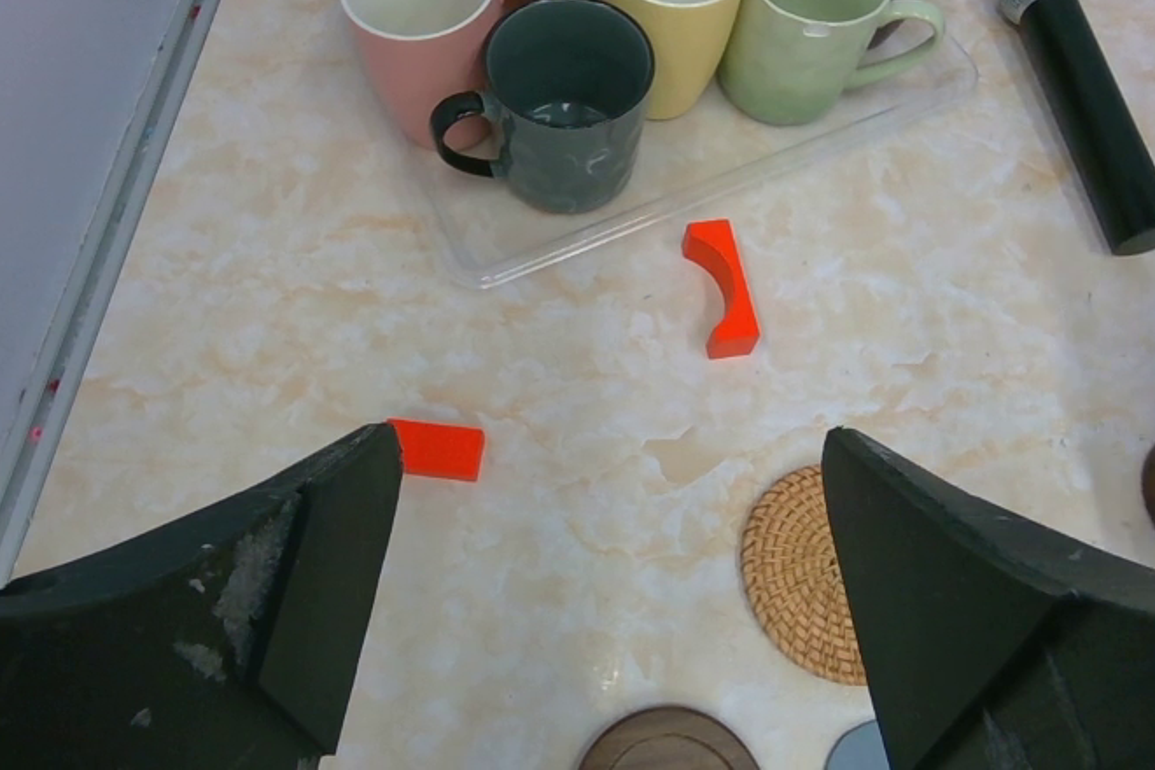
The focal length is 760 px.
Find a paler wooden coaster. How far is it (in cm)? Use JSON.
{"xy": [791, 569], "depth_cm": 37.4}
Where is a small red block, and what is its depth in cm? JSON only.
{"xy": [441, 447], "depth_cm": 38.4}
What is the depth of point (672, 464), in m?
0.399
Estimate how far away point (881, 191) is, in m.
0.478
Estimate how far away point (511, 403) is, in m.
0.409
